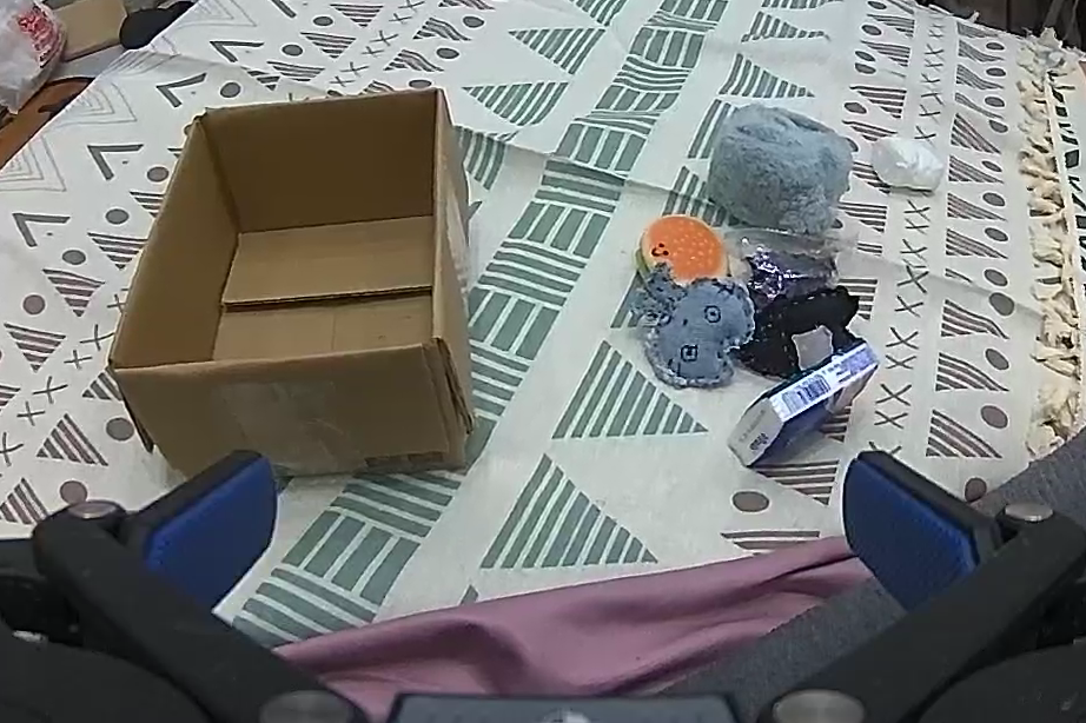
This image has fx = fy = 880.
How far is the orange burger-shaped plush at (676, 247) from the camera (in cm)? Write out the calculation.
Real span ~ 4.9 cm
Opposite edges: (640, 247), (724, 247)
Span in pixels = 724 - 640 = 84 px
Distance from the camera = focal length * real span / span in pixels = 880 * 4.9 / 84 = 51.3 cm
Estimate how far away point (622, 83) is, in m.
0.664
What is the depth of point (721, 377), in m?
0.459
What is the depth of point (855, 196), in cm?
58.3
